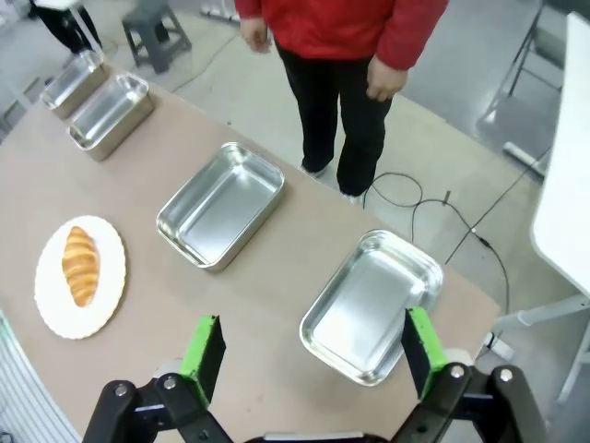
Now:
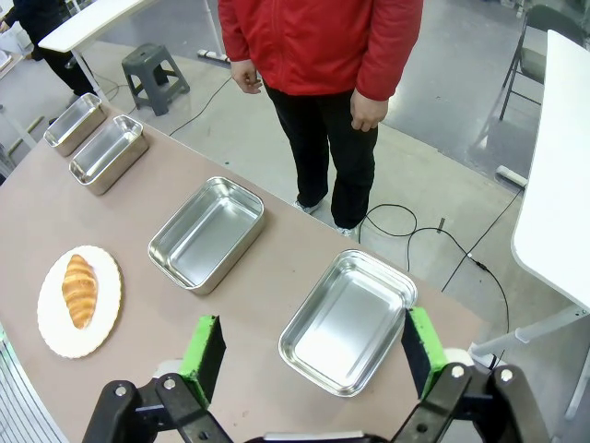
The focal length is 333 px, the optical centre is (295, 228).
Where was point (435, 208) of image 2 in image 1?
[441, 180]
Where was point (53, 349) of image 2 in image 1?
[53, 329]
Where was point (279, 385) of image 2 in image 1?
[297, 369]
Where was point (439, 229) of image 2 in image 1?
[444, 201]
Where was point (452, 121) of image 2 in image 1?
[461, 93]
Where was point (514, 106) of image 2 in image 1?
[524, 84]
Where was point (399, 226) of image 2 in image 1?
[404, 196]
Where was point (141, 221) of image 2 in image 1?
[146, 190]
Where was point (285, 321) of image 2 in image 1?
[303, 302]
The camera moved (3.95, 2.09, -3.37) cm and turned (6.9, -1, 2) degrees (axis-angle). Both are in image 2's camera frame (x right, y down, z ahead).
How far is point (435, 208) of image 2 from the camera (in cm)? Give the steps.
Match in image 1: (441, 180)
Lens distortion: too large to triangulate
Estimated depth ≈ 155.5 cm
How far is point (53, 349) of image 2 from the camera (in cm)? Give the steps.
Match in image 1: (53, 329)
Lens distortion: too large to triangulate
Estimated depth ≈ 47.2 cm
